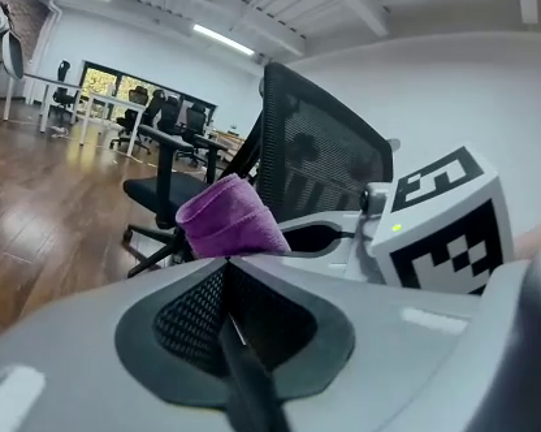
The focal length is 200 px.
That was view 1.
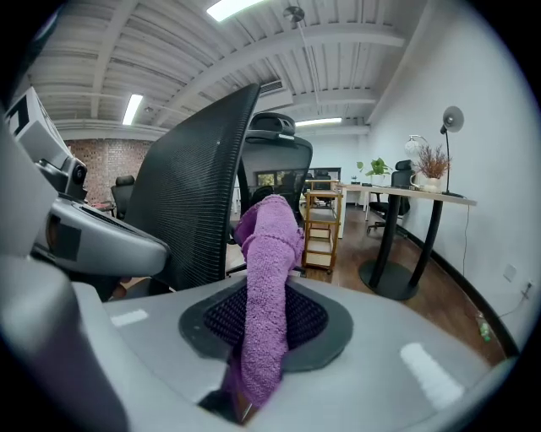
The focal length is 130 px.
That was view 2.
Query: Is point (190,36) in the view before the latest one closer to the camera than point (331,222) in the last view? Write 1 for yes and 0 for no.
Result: 0
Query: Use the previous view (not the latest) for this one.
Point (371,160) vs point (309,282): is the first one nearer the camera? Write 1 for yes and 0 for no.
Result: 0
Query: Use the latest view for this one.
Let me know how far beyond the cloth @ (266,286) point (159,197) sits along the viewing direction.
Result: 0.16 m
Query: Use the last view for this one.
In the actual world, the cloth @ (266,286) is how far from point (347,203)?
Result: 4.83 m
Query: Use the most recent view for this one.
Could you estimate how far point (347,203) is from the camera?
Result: 4.01 m
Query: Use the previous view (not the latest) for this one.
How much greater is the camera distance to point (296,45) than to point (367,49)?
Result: 0.70 m
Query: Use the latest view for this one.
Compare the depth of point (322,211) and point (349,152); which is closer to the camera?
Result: point (322,211)
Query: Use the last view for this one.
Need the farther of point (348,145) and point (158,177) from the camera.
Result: point (348,145)
